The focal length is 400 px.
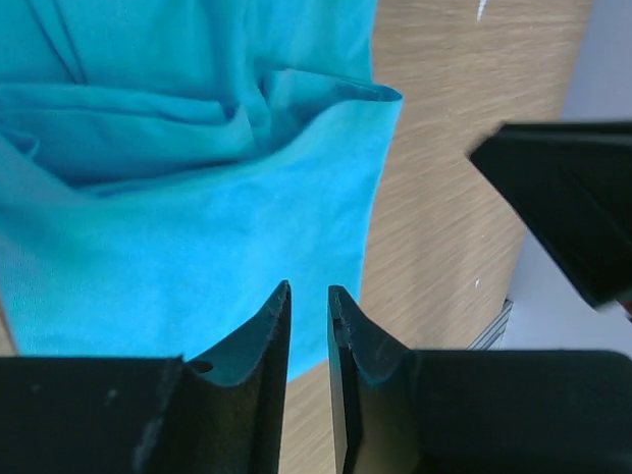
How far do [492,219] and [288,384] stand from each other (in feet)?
1.173

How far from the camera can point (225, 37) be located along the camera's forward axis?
0.504 ft

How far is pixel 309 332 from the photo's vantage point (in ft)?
0.940

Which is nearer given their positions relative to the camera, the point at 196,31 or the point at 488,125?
the point at 196,31

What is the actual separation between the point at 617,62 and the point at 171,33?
0.615 metres

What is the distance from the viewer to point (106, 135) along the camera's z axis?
5.55 inches

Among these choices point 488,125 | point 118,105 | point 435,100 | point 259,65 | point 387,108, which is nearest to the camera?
point 118,105

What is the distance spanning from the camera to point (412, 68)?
11.39 inches

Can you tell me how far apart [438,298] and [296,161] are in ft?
1.122

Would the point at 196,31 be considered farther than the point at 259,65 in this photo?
No

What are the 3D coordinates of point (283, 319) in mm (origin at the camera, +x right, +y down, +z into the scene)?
(-9, 22, 107)

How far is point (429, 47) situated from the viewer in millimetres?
294

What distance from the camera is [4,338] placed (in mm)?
164

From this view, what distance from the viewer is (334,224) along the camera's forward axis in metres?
0.266

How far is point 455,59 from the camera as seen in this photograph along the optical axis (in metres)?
0.325

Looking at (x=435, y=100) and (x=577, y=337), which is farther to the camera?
(x=577, y=337)

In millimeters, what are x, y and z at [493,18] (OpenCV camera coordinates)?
(155, -190, 343)

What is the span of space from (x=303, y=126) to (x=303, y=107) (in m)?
0.010

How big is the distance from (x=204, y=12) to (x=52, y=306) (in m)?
0.128

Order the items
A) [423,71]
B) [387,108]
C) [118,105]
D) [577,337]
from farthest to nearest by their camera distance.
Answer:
1. [577,337]
2. [423,71]
3. [387,108]
4. [118,105]

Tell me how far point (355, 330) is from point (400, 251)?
0.292m

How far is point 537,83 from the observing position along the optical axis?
46.7cm

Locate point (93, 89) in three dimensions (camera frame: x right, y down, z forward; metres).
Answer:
(-0.074, -0.049, 0.133)
